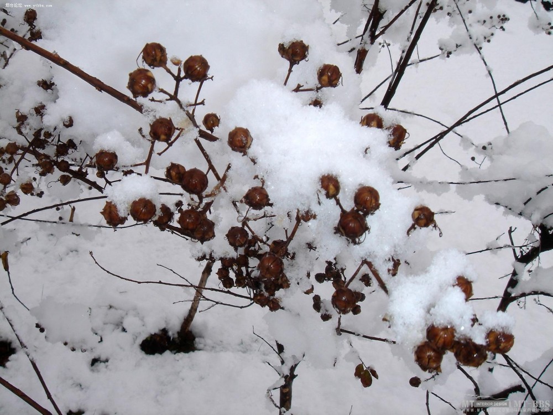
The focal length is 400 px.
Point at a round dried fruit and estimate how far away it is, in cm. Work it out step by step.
Position in the image: (470, 353)
Opposite edges: (454, 349), (487, 357)
Size in pixels = √((487 − 454)² + (357 − 349)²) = 34 px
True size ≈ 1.1 cm
Distance from the camera = focal length × true size ÷ size in pixels = 400 × 1.1 ÷ 34 = 12.9 cm
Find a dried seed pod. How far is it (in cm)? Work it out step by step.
Position in the image: (352, 225)
Opposite edges: (340, 217), (364, 232)
Size in pixels = √((364 − 340)² + (232 − 217)²) = 28 px
True size ≈ 1.1 cm
Distance from the camera = focal length × true size ÷ size in pixels = 400 × 1.1 ÷ 28 = 15.7 cm
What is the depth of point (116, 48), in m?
0.20
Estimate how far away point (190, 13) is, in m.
0.20
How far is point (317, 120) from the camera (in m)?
0.18
